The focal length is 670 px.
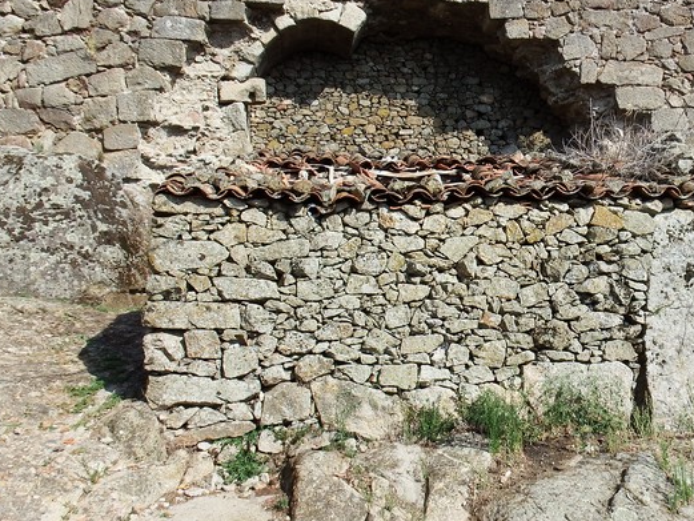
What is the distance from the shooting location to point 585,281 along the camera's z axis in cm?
538

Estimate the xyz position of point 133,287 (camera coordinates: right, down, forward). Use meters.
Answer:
(-2.30, 0.28, 7.35)

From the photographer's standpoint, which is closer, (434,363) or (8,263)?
(434,363)

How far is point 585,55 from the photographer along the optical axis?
29.2 feet

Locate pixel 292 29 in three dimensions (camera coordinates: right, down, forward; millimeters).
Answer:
(-732, -3097, 8844)

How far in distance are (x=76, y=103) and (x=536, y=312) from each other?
20.9ft

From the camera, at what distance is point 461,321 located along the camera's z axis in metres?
5.26

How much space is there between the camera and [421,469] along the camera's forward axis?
475 centimetres

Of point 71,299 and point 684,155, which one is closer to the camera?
point 684,155

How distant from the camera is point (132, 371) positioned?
5.76m

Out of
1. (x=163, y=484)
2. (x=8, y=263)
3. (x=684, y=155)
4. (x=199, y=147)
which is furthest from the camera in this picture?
(x=199, y=147)

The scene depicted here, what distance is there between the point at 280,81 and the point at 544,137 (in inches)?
151

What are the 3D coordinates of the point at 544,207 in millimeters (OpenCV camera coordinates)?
(1602, -434, 5373)

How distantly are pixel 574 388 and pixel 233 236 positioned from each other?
2.93 metres

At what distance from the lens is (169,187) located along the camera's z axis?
16.6 ft

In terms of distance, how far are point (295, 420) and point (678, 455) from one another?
2.80 metres

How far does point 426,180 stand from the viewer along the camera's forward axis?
531 cm

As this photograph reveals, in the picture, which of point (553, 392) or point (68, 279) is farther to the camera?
point (68, 279)

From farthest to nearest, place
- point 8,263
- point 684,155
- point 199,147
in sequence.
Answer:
1. point 199,147
2. point 8,263
3. point 684,155

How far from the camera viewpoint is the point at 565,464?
4879 millimetres

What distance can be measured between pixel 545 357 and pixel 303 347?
1.93 m

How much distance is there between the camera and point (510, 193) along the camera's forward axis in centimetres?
531

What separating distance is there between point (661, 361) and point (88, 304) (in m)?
5.56
